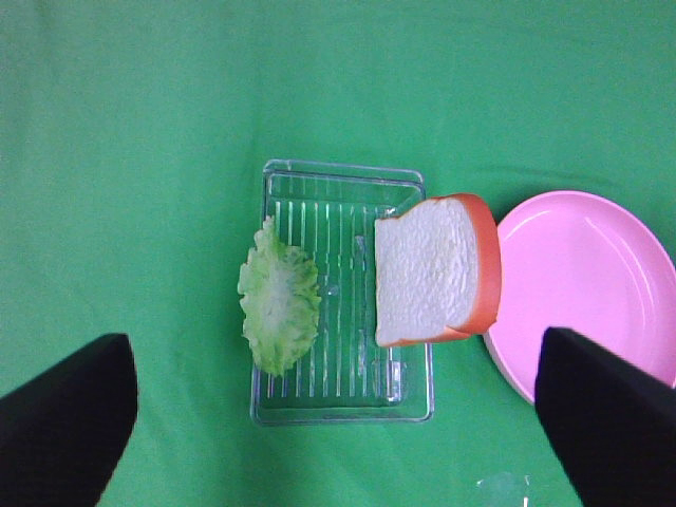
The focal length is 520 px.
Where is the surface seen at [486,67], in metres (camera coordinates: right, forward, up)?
(0.154, 0.536, 0.167)

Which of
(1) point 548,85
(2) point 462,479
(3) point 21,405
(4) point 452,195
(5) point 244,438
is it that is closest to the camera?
(3) point 21,405

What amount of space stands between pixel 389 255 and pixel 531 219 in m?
0.160

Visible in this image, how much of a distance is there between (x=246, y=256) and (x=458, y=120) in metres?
0.248

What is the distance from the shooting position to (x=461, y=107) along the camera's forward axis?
0.517 m

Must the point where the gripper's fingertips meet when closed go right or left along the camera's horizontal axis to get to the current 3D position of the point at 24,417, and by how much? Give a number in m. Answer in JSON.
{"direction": "left", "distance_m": 0.048}

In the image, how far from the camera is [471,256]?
0.333 metres

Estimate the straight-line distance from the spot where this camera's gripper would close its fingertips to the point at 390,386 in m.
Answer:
0.329

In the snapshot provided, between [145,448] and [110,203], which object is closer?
[145,448]

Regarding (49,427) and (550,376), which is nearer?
(49,427)

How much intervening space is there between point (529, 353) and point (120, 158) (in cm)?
38.5

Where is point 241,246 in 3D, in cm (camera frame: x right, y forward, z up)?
(-7.8, 43.1, -1.3)

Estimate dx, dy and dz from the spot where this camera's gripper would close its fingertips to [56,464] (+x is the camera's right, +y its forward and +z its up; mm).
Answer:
(-47, -32, -8)

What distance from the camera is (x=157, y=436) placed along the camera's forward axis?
0.382 m

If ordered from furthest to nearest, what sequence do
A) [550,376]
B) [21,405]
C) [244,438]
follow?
[244,438], [550,376], [21,405]

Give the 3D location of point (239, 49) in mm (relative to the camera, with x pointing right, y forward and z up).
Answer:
(-88, 477, 165)

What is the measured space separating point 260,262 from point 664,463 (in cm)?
30.1

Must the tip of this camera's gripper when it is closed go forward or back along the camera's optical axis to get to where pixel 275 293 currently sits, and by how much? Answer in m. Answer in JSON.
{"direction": "forward", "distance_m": 0.280}

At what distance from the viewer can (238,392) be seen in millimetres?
403

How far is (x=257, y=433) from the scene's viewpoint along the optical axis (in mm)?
399

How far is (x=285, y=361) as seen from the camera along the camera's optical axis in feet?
1.289

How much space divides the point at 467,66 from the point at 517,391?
31.7 cm

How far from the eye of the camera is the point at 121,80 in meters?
0.444

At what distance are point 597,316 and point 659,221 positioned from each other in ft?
0.445

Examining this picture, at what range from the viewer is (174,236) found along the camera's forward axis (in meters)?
0.421

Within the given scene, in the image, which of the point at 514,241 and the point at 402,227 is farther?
the point at 514,241

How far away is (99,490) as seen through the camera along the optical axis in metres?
0.105
